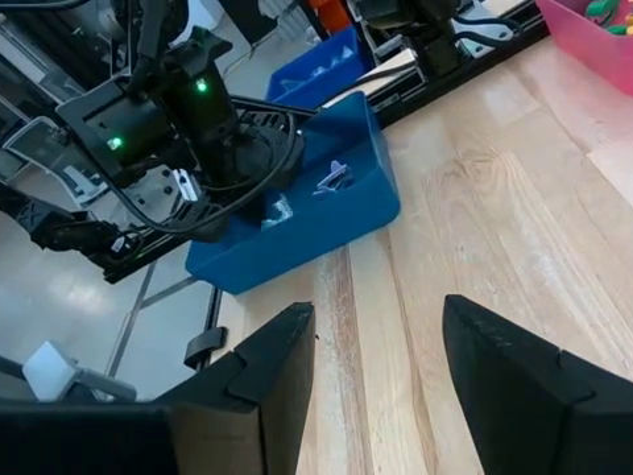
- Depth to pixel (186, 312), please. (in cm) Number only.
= 218.2
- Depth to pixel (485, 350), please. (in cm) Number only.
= 7.9
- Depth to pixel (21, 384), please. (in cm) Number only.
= 120.1
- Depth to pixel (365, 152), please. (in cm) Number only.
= 54.3
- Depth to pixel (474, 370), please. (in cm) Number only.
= 8.5
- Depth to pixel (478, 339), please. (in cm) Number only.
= 8.2
